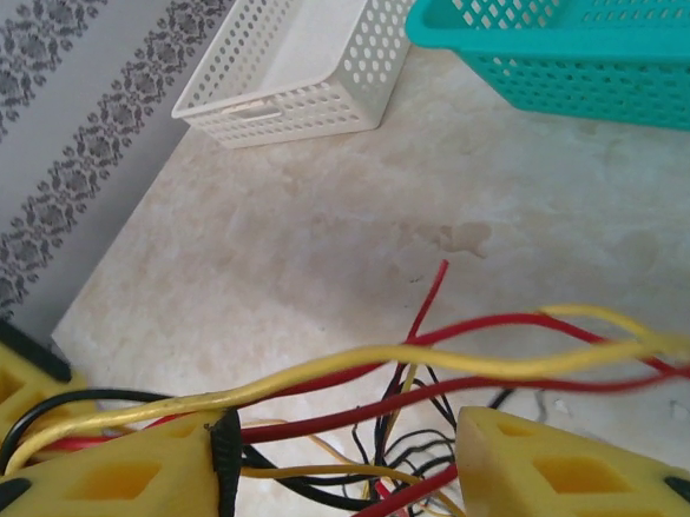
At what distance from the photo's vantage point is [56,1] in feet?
1.96

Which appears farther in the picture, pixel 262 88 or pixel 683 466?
pixel 262 88

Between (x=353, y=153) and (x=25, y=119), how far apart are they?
468mm

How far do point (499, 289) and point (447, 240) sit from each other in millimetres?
57

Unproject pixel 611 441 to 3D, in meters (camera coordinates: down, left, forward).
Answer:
(0.089, -0.130, 0.224)

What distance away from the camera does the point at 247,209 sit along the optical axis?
50.0 centimetres

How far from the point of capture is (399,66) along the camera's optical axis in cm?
45.0

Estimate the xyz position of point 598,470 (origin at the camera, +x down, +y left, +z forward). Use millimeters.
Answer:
(31, -38, 68)

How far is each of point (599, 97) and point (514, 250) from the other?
4.06 inches

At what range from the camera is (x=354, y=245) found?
0.38m

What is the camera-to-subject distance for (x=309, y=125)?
1.512 feet

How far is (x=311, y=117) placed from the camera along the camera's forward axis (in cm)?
44.5

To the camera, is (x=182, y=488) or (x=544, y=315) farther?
(x=544, y=315)

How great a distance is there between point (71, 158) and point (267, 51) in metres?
0.32

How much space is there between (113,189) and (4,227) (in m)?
0.15

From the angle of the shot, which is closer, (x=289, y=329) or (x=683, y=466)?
(x=683, y=466)

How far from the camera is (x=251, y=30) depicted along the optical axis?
60.5 centimetres

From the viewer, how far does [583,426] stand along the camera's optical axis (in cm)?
23.4

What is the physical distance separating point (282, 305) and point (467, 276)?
0.16m

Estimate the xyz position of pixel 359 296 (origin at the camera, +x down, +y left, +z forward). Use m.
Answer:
(0.029, -0.011, 0.356)

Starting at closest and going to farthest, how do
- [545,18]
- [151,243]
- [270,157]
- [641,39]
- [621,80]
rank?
1. [641,39]
2. [621,80]
3. [545,18]
4. [270,157]
5. [151,243]

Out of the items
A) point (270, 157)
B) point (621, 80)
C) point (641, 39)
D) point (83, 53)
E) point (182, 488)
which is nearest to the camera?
point (182, 488)

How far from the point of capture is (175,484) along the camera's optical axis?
2.54 inches
